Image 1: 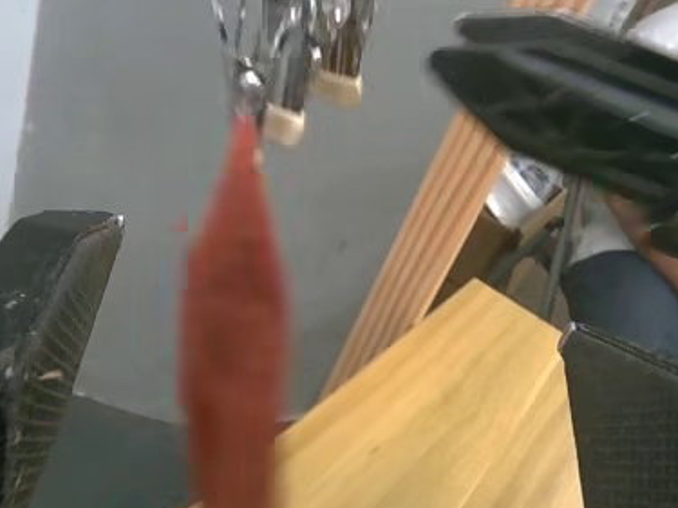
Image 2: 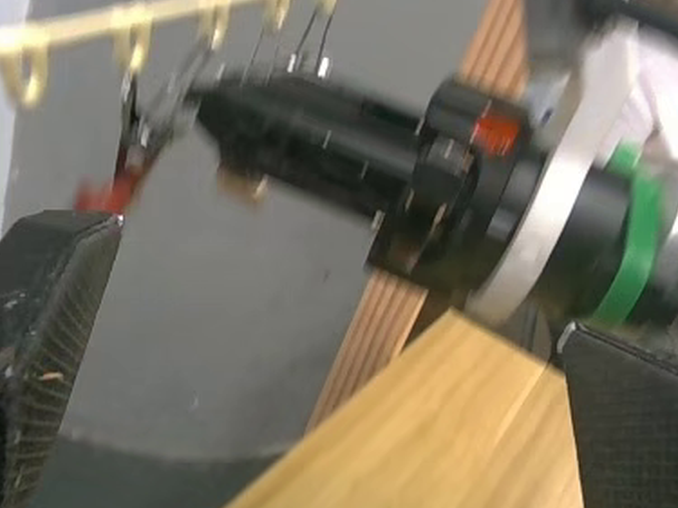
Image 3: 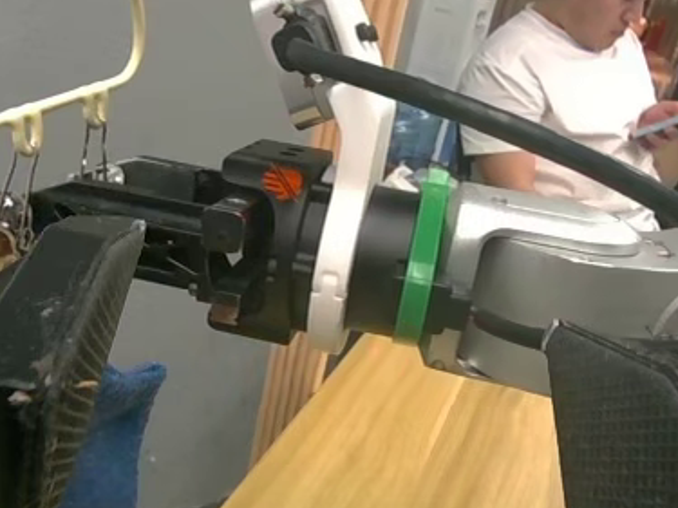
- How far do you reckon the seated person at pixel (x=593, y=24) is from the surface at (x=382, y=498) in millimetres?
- Approx. 818 millimetres.
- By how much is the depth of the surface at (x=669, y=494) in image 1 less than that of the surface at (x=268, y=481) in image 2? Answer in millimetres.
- 375 millimetres.
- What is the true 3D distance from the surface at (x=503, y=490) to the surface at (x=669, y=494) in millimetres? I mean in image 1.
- Approx. 380 millimetres.
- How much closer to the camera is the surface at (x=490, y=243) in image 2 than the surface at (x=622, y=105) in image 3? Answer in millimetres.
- 871 millimetres.
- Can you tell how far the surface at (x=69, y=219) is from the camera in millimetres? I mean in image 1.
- Approx. 86 millimetres.
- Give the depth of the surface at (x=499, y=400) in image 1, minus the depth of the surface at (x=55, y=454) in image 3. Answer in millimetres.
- 436 millimetres.
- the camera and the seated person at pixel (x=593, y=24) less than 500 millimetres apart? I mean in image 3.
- Nope.
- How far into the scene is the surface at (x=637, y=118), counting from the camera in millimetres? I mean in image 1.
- Approx. 164 millimetres.
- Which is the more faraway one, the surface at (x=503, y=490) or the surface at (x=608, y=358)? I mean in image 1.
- The surface at (x=503, y=490).
